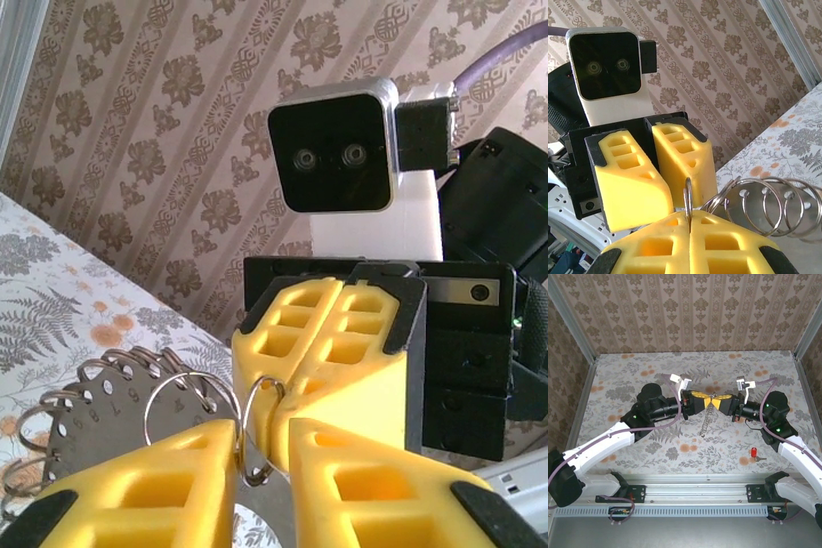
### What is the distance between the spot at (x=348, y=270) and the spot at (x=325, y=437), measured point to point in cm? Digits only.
9.5

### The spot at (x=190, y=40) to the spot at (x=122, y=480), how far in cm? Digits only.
65.8

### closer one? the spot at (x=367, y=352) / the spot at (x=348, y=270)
spot at (x=367, y=352)

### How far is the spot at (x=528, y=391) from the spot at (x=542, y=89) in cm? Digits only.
45.6

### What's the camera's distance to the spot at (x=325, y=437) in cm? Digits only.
8.1

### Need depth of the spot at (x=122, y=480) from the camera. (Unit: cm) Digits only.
6.7

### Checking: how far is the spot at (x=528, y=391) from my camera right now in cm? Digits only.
24.1

